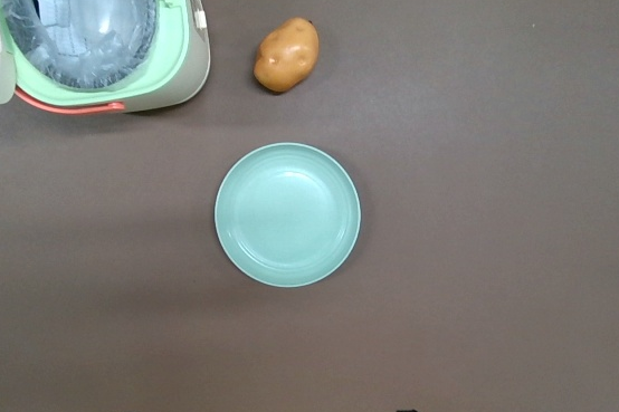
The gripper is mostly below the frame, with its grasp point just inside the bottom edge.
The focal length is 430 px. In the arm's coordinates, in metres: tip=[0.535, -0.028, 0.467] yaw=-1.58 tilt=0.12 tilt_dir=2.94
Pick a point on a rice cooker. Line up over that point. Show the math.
Rice cooker: at (77, 51)
Going straight down, the gripper lands at: (301, 218)
Offset right in the picture ≈ -0.200 m
Offset up in the picture ≈ 0.185 m
Picture right, in the arm's axes = (cos(yaw), sin(yaw)) = (cos(-1.58), sin(-1.58)) = (-0.009, -1.000)
Picture up, in the arm's axes = (-sin(yaw), cos(yaw)) = (1.000, -0.009)
Move = offset right × picture right + offset up × picture up = -0.200 × (-0.009, -1.000) + 0.185 × (1.000, -0.009) = (0.187, 0.198) m
Target = tip + move = (0.535, -0.028) + (0.187, 0.198) = (0.722, 0.170) m
Distance to move = √(0.187² + 0.198²) = 0.272 m
Lined up before moving (within 0.02 m)? 0.272 ≥ 0.02, so no
